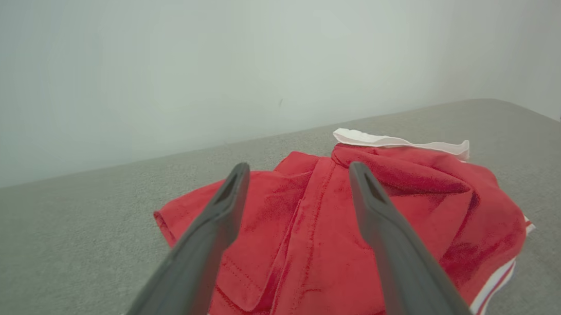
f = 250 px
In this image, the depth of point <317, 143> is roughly 365 mm.
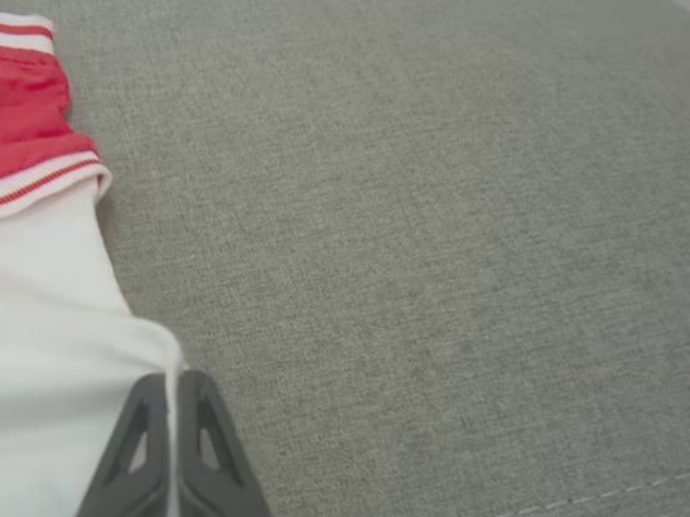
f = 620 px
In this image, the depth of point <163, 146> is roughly 186 mm.
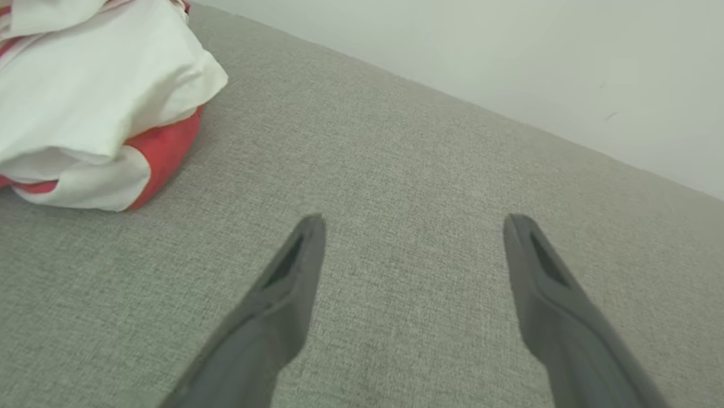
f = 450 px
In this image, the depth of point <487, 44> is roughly 558 mm.
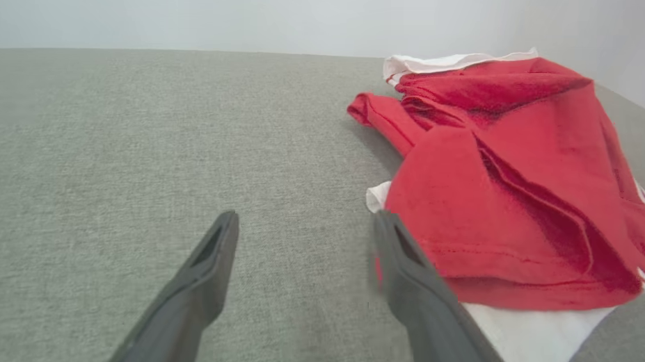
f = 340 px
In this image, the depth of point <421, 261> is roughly 89 mm.
